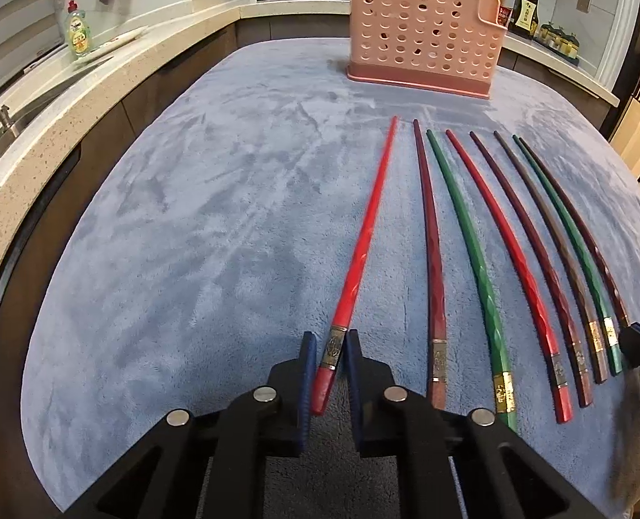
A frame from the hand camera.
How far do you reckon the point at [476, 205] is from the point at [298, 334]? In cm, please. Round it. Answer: 14 centimeters
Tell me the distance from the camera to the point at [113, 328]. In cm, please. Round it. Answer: 13 centimeters
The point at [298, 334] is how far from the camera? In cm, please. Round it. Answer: 13 centimeters
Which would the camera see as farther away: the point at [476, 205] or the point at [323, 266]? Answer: the point at [476, 205]
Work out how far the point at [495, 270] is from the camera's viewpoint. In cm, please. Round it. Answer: 14 centimeters
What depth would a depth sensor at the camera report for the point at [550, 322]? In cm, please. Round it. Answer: 12 centimeters
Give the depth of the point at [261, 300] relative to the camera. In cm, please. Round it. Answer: 14 centimeters
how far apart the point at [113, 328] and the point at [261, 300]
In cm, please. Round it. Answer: 9 centimeters
